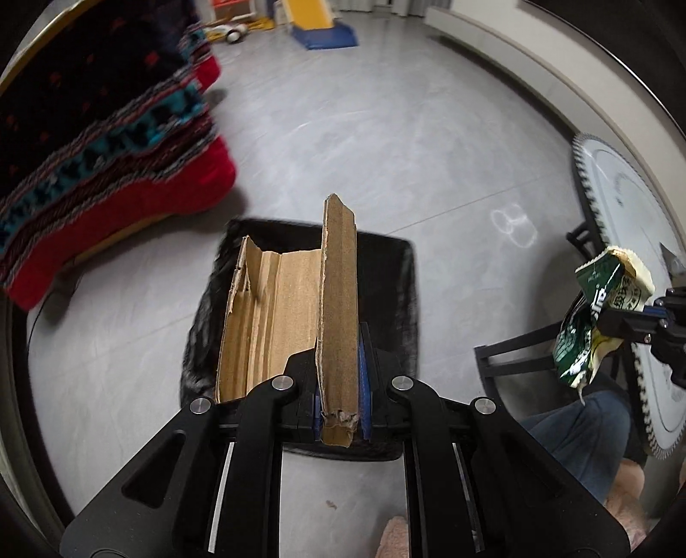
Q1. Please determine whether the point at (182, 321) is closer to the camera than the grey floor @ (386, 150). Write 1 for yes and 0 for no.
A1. 1

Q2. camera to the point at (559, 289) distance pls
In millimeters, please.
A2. Close to 637 mm.

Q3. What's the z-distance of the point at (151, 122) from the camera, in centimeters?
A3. It's roughly 31.7 cm from the lens.

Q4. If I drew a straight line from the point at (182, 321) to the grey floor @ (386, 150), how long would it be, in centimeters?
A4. It comes to 77.4 cm.

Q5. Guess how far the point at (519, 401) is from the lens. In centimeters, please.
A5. 51.9 cm, roughly.

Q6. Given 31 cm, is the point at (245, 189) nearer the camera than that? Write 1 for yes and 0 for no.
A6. 0

